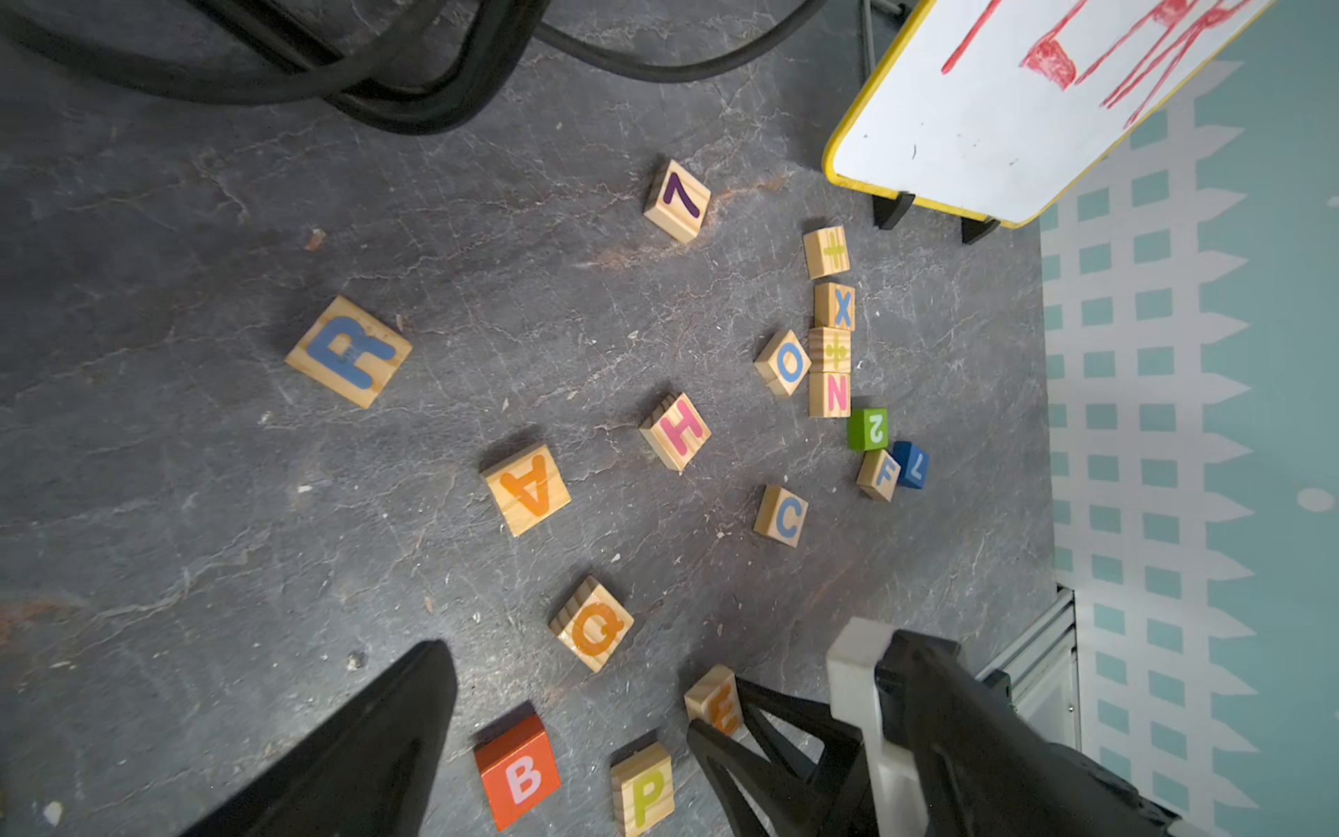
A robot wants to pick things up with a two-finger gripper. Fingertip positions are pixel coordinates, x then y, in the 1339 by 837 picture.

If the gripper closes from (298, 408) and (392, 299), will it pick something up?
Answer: Yes

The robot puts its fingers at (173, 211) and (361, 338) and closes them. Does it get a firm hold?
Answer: No

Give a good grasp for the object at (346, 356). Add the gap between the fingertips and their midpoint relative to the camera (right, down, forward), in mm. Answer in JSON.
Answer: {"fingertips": [[283, 310], [415, 395]], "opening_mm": 52, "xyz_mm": [-127, -19, 184]}

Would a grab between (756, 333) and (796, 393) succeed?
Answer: Yes

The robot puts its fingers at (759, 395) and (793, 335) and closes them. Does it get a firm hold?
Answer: Yes

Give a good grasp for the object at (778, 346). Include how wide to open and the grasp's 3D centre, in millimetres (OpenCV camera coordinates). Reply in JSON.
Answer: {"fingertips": [[779, 303], [779, 427]], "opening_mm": 79, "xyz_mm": [71, -27, 316]}

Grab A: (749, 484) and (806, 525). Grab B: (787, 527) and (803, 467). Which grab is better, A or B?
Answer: A

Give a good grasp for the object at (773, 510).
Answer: [[765, 555], [786, 475]]

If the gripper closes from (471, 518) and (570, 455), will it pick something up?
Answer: Yes

